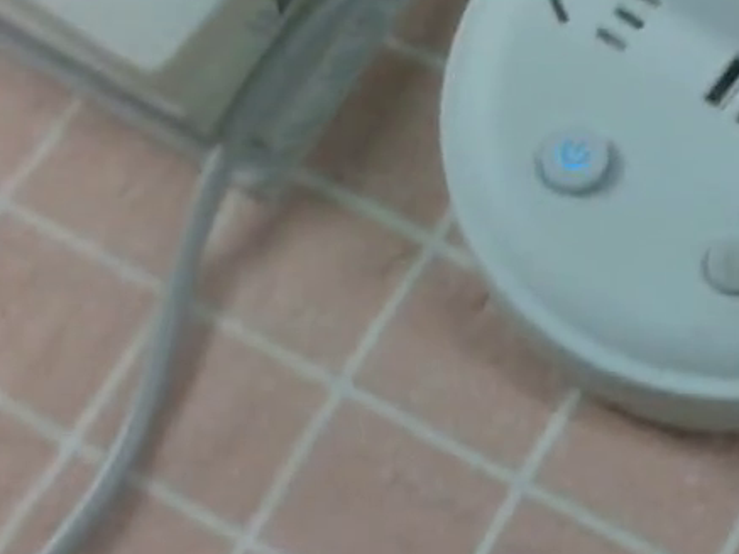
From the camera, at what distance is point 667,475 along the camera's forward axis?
0.331 m

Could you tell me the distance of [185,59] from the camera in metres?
0.349

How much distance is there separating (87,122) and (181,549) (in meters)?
0.108

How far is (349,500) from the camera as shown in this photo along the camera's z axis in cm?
34.4

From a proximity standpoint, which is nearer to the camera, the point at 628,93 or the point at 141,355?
the point at 628,93

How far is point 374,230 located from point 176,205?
4.7cm

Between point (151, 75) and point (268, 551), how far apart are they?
0.347ft

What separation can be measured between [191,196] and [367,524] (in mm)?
89

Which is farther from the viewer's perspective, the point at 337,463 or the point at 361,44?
the point at 361,44

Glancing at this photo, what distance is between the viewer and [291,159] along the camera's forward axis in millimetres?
374

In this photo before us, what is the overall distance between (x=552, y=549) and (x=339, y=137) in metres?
0.112

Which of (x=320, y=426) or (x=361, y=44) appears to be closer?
(x=320, y=426)

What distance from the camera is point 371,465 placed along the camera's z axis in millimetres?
346

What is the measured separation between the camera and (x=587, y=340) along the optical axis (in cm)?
31.8

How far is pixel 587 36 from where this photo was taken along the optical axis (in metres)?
0.337

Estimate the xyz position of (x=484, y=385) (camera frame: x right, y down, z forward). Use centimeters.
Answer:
(2.5, 2.4, 34.7)

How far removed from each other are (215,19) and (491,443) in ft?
0.362

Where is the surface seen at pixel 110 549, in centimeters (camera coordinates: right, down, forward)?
(-5.6, 6.1, 35.1)

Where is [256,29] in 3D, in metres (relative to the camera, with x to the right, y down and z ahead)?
(-0.025, -0.056, 0.363)

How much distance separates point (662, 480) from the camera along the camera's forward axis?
0.331 meters

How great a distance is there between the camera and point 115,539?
0.352m
